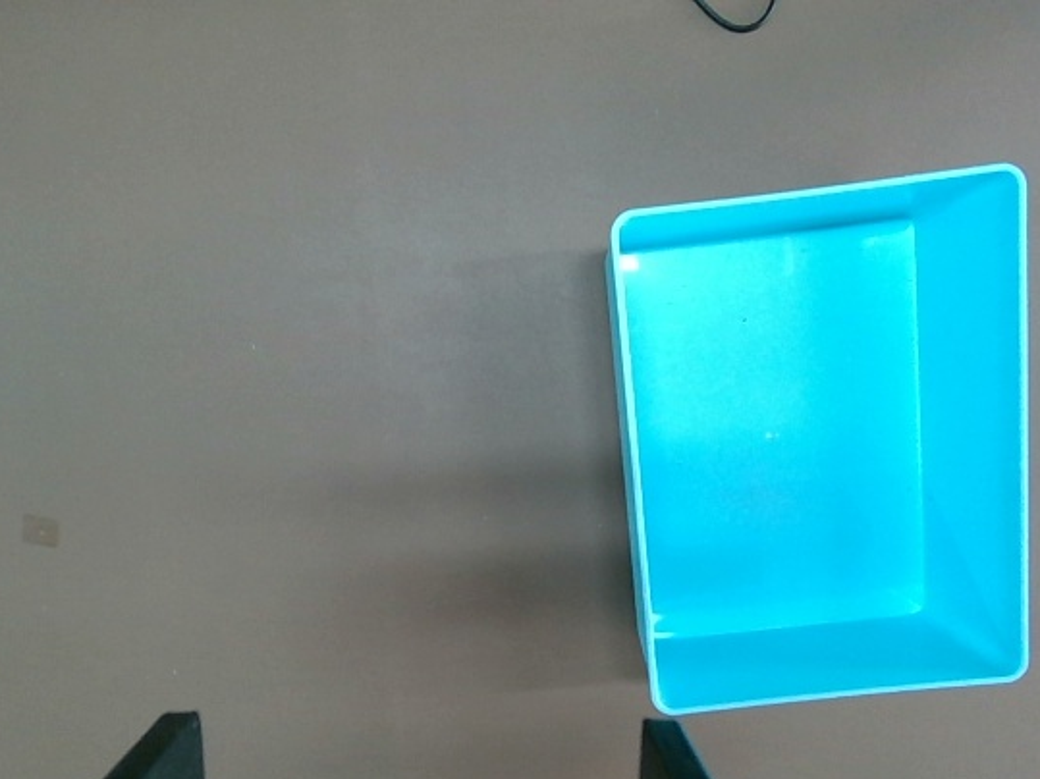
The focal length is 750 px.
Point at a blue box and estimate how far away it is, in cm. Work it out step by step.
Location: (975, 415)
Endpoints: (623, 459), (1027, 423)
Size in pixels = √((1027 - 623)² + (459 - 423)²) = 406 px
Real size ≈ 24.5 cm
Distance from the camera = focal length × real size / size in pixels = 750 × 24.5 / 406 = 45.3 cm
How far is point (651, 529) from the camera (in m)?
0.566
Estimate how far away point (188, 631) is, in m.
0.590
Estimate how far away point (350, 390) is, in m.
0.560
